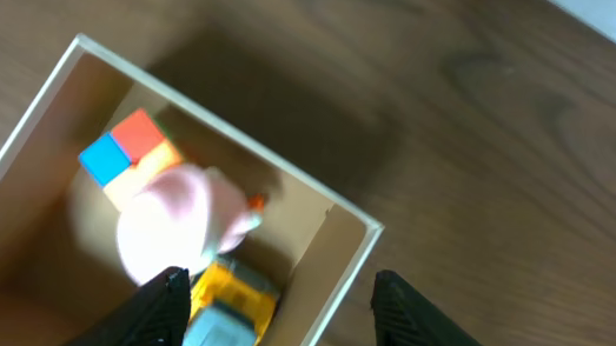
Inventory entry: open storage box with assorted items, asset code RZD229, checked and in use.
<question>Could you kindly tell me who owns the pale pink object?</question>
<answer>I can't tell from the photo.</answer>
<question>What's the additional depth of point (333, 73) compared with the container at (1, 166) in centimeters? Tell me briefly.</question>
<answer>Something like 13.0 centimetres.</answer>
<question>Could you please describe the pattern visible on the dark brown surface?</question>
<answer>It has a wood-grain pattern with darker streaks and knot-like marks.</answer>
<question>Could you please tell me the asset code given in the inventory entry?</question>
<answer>The asset code is RZD229.</answer>
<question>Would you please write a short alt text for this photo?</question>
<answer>An open box holding colourful blocks and a pale pink object sits on a brown wooden surface.</answer>
